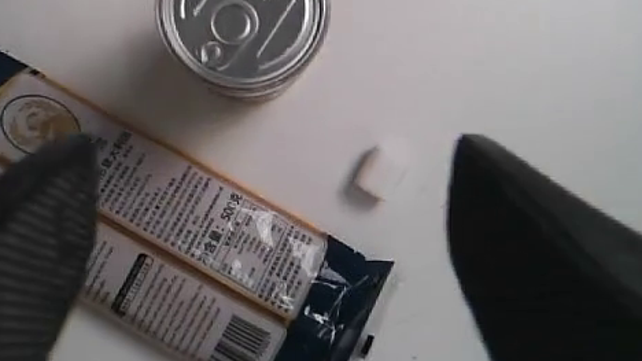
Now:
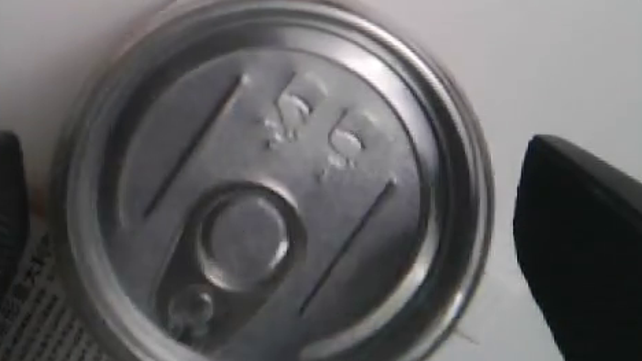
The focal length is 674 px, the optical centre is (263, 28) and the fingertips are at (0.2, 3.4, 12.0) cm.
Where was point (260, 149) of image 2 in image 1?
out of view
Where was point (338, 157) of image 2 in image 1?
out of view
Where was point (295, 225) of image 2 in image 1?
[253, 18]
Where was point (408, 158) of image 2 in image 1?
out of view
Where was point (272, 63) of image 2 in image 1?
out of view
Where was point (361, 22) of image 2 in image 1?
out of view
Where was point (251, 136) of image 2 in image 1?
out of view
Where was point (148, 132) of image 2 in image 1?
out of view
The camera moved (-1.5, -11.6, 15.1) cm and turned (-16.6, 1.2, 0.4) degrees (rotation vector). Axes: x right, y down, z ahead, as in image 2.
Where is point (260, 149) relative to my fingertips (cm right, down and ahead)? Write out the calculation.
Match in image 1: out of view, so can't triangulate
Depth by eye ~ 10.8 cm
Right of the camera = (x - centre x) * depth / focal length = (260 - 263) * 10.8 / 674 = 0.0 cm
Down from the camera = (y - centre y) * depth / focal length = (149 - 28) * 10.8 / 674 = 1.9 cm
Offset = (right, down, depth) - fingertips = (0.0, 1.9, 10.8) - (0.2, 3.4, 12.0) = (-0.2, -1.5, -1.2) cm
Is that point where the fingertips would close? maybe
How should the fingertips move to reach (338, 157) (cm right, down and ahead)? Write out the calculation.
Match in image 1: out of view, so can't triangulate
Depth by eye ~ 10.9 cm
Right of the camera = (x - centre x) * depth / focal length = (338 - 263) * 10.9 / 674 = 1.2 cm
Down from the camera = (y - centre y) * depth / focal length = (157 - 28) * 10.9 / 674 = 2.1 cm
Offset = (right, down, depth) - fingertips = (1.2, 2.1, 10.9) - (0.2, 3.4, 12.0) = (1.0, -1.3, -1.1) cm
Is that point where the fingertips would close? maybe
